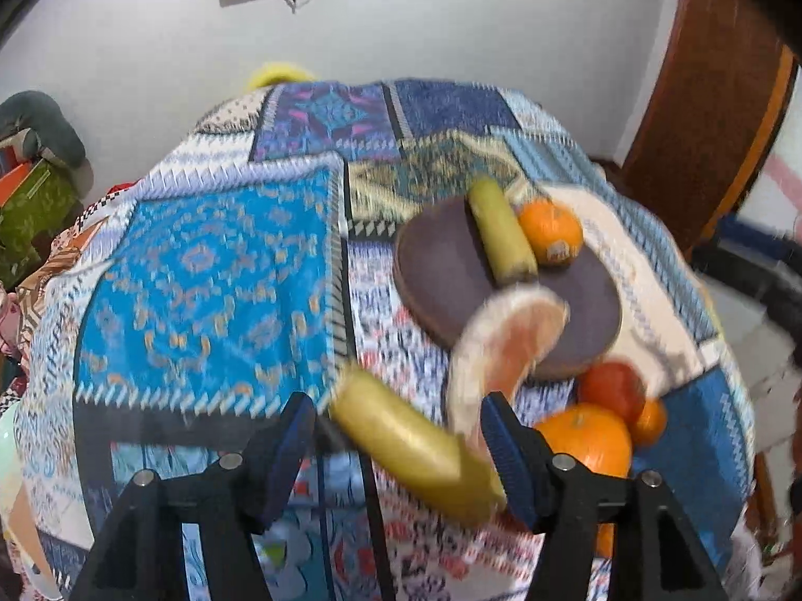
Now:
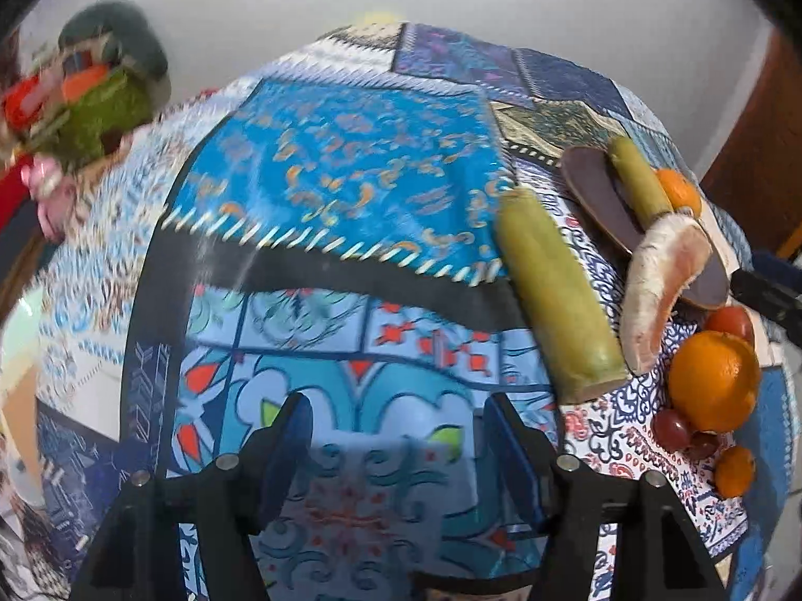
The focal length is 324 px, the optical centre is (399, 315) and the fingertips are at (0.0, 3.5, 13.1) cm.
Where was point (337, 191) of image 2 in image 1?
[184, 348]
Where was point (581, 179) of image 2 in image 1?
[417, 258]
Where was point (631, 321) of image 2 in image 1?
[451, 427]
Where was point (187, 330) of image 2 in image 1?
[114, 477]
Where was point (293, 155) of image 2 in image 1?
[147, 320]
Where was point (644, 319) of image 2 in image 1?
[461, 427]
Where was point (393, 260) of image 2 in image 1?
[231, 408]
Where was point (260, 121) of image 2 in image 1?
[122, 284]
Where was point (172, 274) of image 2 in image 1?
[93, 436]
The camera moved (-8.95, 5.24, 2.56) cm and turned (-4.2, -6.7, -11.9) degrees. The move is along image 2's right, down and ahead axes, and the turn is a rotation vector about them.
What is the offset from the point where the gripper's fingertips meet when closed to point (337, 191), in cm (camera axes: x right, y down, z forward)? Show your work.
In image 1: (184, 348)
Lens distortion: too large to triangulate
Depth ≈ 17.6 cm
Right of the camera ≈ -3.6 cm
Down from the camera ≈ -7.2 cm
From the fingertips = (right, down, depth) - fingertips = (-3.6, -7.2, 17.6) - (0.0, 3.5, 13.1) = (-3.6, -10.7, 4.5) cm
Would closing now pinch that exact spot? no
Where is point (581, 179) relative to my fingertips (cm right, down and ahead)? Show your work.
In image 1: (417, 258)
Lens distortion: too large to triangulate
Depth ≈ 21.3 cm
Right of the camera ≈ 14.7 cm
Down from the camera ≈ -10.9 cm
From the fingertips = (right, down, depth) - fingertips = (14.7, -10.9, 21.3) - (0.0, 3.5, 13.1) = (14.7, -14.4, 8.2) cm
Would closing now pinch that exact spot? no
